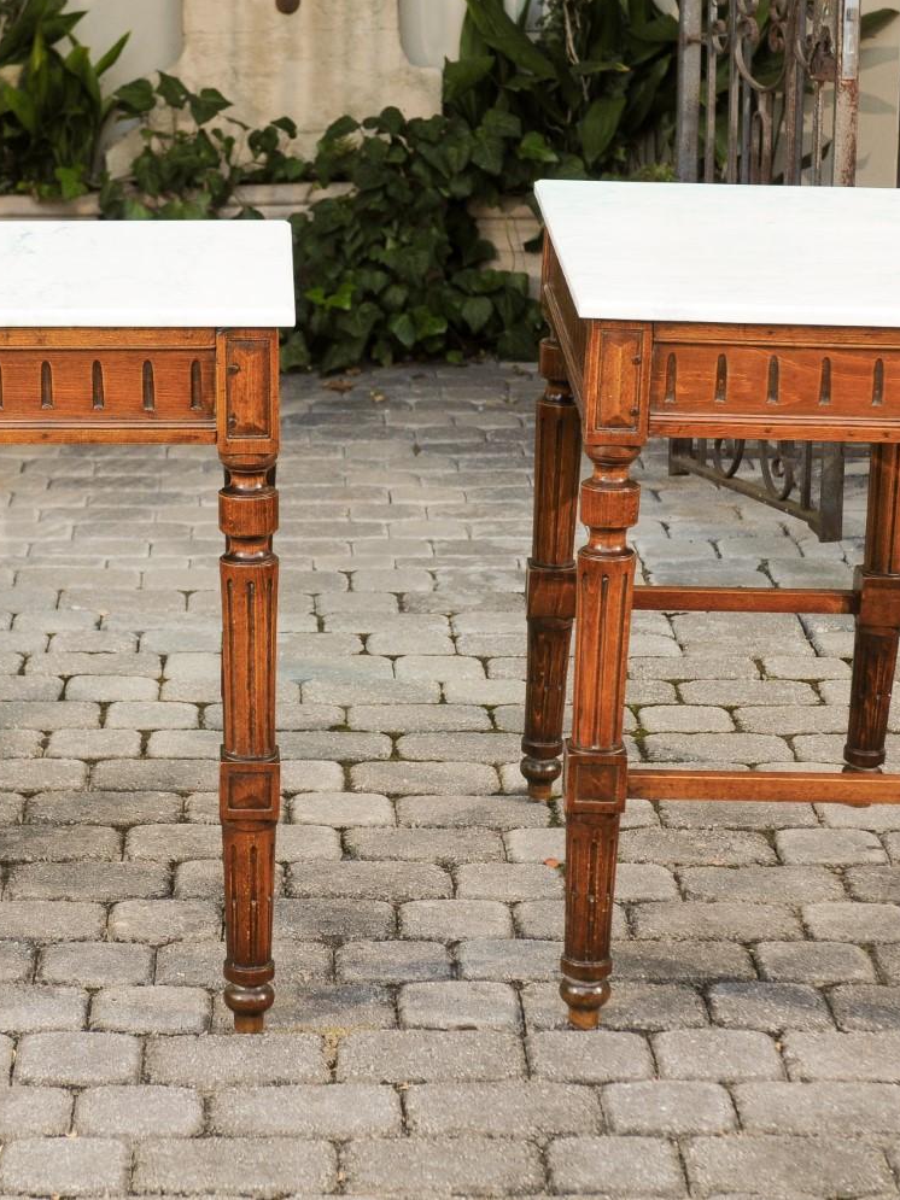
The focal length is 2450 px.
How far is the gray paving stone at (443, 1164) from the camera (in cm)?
336.5
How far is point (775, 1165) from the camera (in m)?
3.361
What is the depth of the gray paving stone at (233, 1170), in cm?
336.1
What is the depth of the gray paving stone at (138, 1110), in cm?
351.0
